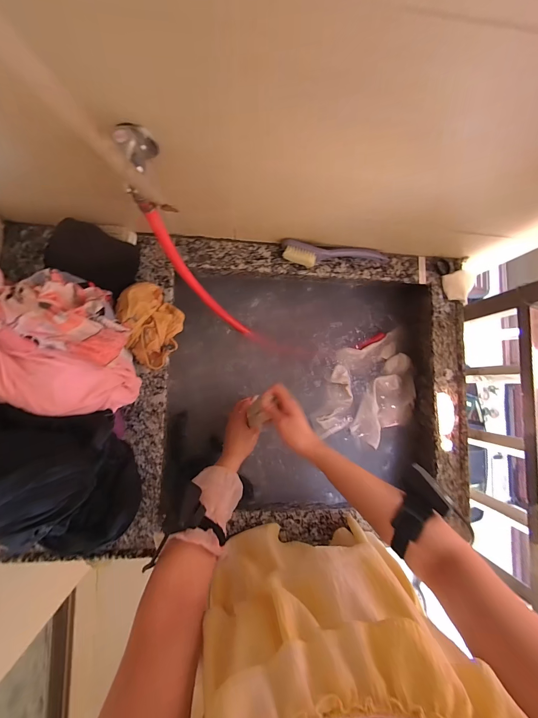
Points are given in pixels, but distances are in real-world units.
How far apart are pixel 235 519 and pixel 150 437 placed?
0.217 meters

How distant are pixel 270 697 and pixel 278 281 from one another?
0.680 m

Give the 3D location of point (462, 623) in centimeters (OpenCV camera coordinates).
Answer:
(20.5, 28.0, 32.5)

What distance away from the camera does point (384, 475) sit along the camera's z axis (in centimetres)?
74.1

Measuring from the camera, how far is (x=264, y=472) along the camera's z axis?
2.307ft

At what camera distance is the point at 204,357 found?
2.324 feet

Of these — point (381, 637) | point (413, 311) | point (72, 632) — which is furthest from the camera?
point (72, 632)

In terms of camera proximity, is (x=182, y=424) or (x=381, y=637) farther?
(x=182, y=424)

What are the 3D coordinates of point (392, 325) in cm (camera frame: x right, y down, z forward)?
(30.8, -8.2, 76.4)

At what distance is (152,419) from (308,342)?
381mm

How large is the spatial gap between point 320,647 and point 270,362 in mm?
523

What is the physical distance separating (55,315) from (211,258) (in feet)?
1.026

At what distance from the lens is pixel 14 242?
0.575 meters

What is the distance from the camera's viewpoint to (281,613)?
0.300 meters

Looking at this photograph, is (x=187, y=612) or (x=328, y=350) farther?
(x=328, y=350)

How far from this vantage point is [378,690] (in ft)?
0.728

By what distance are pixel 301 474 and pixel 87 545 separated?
432mm

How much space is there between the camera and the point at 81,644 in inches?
44.34

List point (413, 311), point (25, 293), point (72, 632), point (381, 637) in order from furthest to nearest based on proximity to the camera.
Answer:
point (72, 632), point (413, 311), point (25, 293), point (381, 637)

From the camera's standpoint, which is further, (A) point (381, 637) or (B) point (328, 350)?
(B) point (328, 350)

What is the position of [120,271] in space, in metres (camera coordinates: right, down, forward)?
(-0.282, -0.165, 0.582)

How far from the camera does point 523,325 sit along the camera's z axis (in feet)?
1.761

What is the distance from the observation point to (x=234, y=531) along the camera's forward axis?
0.563 meters
